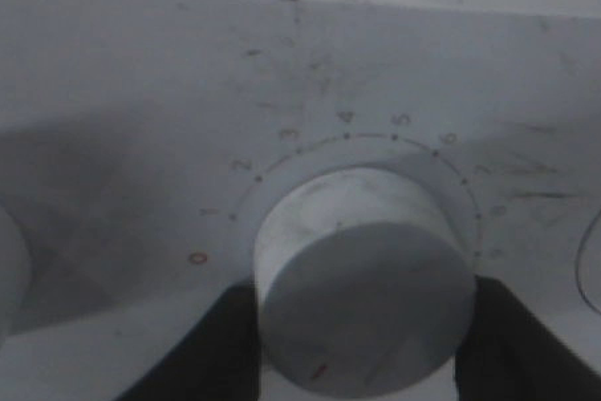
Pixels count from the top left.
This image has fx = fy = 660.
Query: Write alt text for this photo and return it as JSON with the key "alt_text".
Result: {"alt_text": "Close-up of a pale round knob on a light panel, with a numbered scale around it and a red zero."}
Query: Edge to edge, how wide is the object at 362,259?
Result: Approximately 3.5 cm.
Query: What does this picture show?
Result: It is a dim close-up of a pale round control knob with a ring of numbers printed around it on a scuffed, light panel.
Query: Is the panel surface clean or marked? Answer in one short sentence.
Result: The surface is marked with dark smudges and scuffs.
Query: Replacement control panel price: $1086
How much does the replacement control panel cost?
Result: $1086
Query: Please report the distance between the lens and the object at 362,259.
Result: The object at 362,259 sits about 10.1 cm away.
